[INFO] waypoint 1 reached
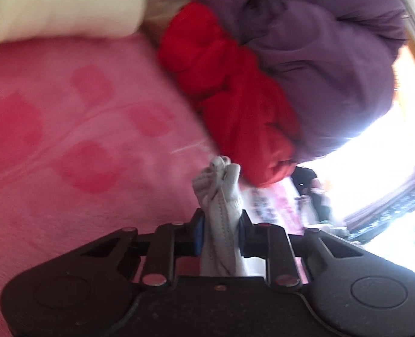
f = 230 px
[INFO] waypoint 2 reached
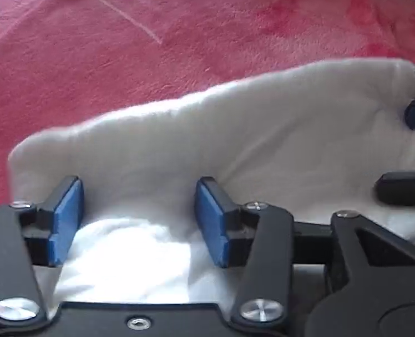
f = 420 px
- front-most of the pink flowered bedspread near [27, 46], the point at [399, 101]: point at [399, 101]
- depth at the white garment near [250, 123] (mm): 165
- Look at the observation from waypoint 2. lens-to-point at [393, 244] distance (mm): 88
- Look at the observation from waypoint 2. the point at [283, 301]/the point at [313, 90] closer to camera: point at [283, 301]
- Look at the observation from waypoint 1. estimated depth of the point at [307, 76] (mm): 373
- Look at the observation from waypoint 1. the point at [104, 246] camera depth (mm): 81
